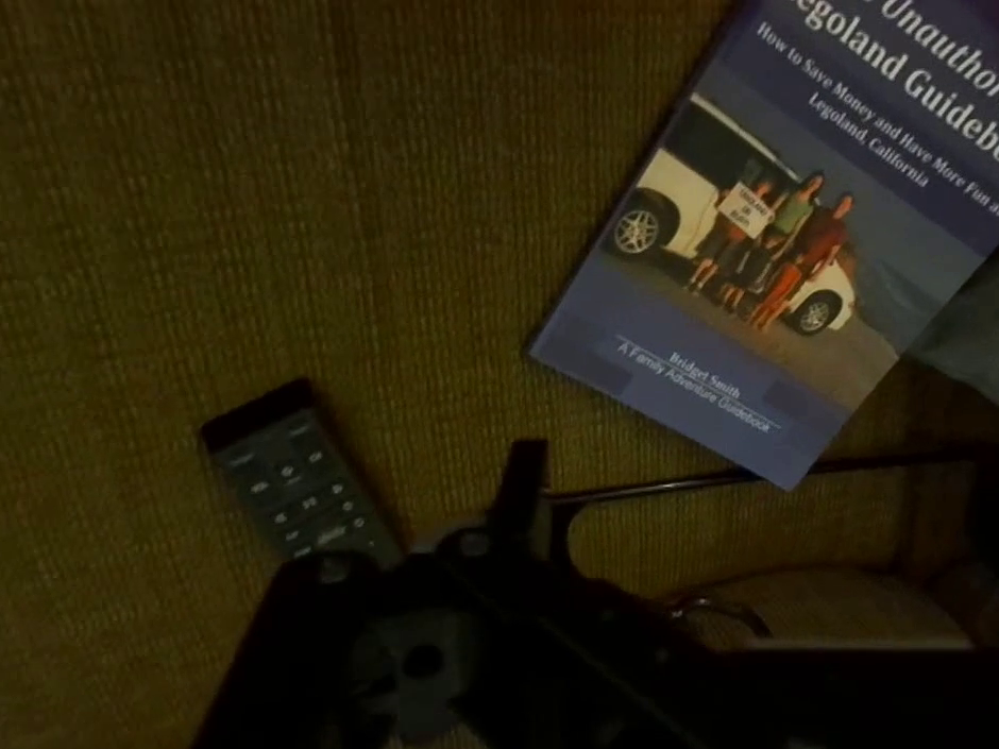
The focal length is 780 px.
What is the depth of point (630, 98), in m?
0.31
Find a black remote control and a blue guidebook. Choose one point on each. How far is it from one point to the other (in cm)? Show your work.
Black remote control: pixel (270, 442), depth ≈ 31.5 cm
Blue guidebook: pixel (880, 123), depth ≈ 32.4 cm
Gap in the image plane ≈ 28.2 cm
Depth gap = 32.4 − 31.5 = 0.9 cm
Straight-line distance = √(gap in the image plane² + depth gap²) = √(28.2² + 0.9²) = 28.2 cm
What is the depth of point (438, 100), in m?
0.29
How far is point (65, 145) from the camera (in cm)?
26.2
